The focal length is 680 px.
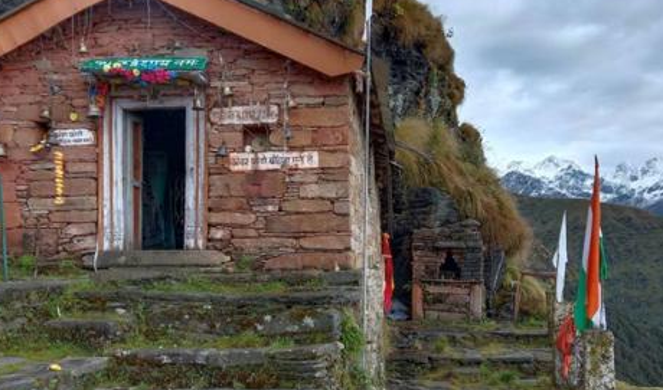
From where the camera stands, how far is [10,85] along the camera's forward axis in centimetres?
813

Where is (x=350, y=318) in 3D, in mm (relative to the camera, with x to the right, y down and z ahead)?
(184, 1172, 6432)

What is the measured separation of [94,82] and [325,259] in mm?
3460

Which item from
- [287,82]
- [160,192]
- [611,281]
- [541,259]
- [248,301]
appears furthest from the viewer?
[611,281]

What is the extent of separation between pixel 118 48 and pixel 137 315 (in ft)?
11.1

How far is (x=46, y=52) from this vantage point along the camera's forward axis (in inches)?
321

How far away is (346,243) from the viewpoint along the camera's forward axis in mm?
7382

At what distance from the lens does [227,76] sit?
7889 millimetres

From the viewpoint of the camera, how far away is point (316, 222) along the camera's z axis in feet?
24.5

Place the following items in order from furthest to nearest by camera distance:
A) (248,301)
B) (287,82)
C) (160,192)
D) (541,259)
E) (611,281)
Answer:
(611,281), (541,259), (160,192), (287,82), (248,301)

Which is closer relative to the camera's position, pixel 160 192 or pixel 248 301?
pixel 248 301

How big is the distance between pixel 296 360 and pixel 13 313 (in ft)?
9.09

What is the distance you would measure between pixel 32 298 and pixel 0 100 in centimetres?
291

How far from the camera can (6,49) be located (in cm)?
790

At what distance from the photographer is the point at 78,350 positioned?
239 inches

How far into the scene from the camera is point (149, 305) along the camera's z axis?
6689 millimetres

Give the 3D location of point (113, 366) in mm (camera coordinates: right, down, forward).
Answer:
(-1807, 1419, 5616)

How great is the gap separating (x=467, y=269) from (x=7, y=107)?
1093 centimetres

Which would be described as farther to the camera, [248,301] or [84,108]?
[84,108]

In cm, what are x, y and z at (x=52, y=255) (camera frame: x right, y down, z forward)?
(-328, 71, 797)

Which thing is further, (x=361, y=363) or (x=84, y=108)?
(x=84, y=108)

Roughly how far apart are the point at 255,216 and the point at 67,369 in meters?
2.96

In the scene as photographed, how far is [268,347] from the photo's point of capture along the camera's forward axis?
19.2ft
